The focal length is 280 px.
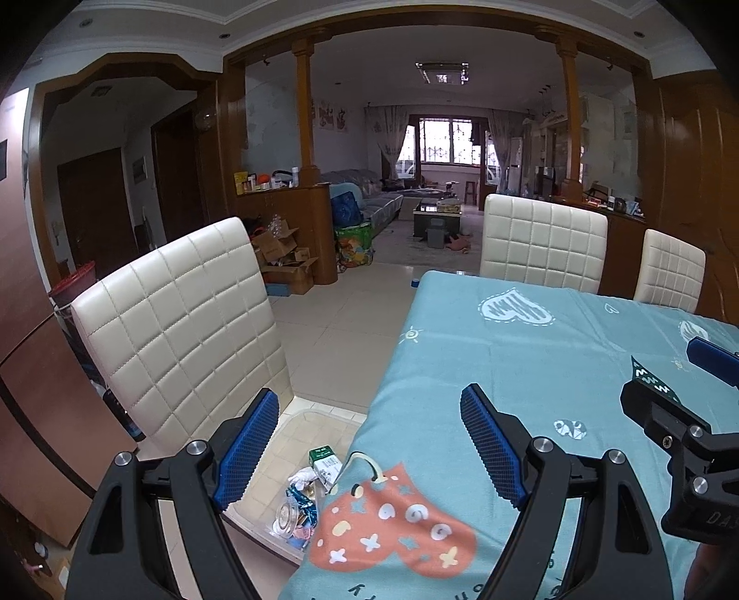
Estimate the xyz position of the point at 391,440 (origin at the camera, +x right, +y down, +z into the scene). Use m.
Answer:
(0.024, 0.145, 0.300)

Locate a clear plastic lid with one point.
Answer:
(289, 515)

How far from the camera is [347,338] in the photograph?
179.2 cm

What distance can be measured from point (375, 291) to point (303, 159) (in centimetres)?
126.9

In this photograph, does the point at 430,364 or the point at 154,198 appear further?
the point at 154,198

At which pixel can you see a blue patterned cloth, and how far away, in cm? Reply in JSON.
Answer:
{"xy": [531, 369], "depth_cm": 38.1}

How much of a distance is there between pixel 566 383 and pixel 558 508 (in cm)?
39.7

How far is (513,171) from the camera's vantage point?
4547mm

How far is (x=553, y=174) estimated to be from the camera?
3307 mm

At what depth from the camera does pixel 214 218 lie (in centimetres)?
233.7

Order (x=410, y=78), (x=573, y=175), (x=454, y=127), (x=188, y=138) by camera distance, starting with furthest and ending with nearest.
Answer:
(x=454, y=127), (x=410, y=78), (x=188, y=138), (x=573, y=175)

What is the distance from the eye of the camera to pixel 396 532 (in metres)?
0.20

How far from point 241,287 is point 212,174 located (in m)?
2.32

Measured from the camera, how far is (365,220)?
296.7 cm

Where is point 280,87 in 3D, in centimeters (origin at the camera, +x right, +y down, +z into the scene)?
(-85.6, -217.0, 197.3)

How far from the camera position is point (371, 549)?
0.621 ft

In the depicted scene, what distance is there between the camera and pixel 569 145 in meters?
1.41

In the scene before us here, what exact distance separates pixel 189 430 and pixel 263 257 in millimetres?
2026

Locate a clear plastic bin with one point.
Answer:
[324, 416]

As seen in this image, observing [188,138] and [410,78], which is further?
[410,78]
